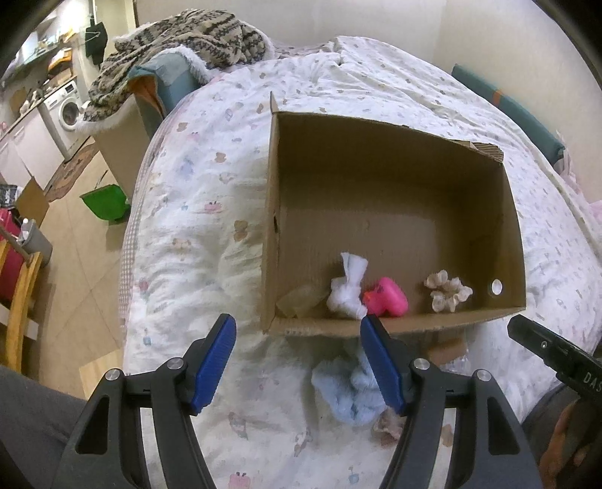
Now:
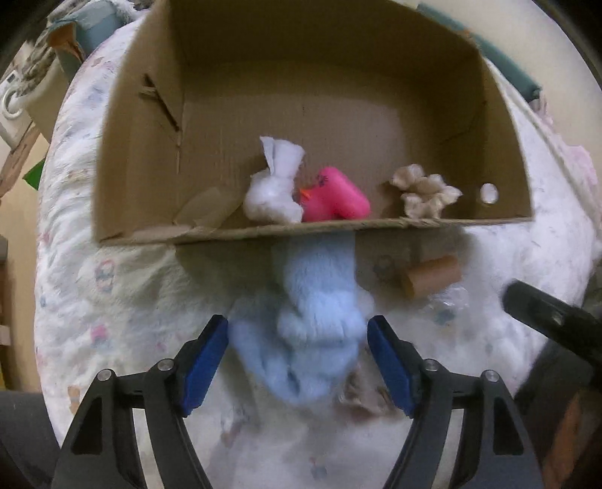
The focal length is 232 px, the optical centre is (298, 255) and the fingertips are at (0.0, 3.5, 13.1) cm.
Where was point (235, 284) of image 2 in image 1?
[318, 352]
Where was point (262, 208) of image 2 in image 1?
[341, 306]
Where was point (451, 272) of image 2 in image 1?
[459, 349]
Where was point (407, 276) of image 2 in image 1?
[427, 353]
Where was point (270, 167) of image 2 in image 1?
[347, 276]
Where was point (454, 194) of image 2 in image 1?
[467, 293]
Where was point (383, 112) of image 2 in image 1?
[424, 223]
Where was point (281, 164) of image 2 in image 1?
[354, 274]
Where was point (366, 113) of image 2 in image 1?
[411, 225]
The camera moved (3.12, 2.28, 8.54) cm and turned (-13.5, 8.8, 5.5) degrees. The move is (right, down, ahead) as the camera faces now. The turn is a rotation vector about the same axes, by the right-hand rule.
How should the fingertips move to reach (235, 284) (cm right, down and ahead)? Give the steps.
In image 1: (318, 352)
Lens distortion: too large to triangulate
Depth ≈ 14.1 cm
Right of the camera = (x - centre x) × depth / focal length = (235 - 298) × 14.1 / 232 = -3.8 cm
Down from the camera = (y - centre y) × depth / focal length = (284 - 255) × 14.1 / 232 = 1.8 cm
Offset = (right, down, depth) - fingertips = (-3.8, 1.8, 14.1) - (0.0, 3.5, 13.1) = (-3.8, -1.7, 1.0) cm
Between the fingers? maybe
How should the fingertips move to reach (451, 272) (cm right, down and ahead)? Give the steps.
In image 1: (459, 349)
Lens distortion: too large to triangulate
Depth ≈ 14.2 cm
Right of the camera ≈ 11.2 cm
Down from the camera ≈ 1.2 cm
Offset = (right, down, depth) - fingertips = (11.2, 1.2, 14.2) - (0.0, 3.5, 13.1) = (11.2, -2.3, 1.1) cm
Between the fingers? no
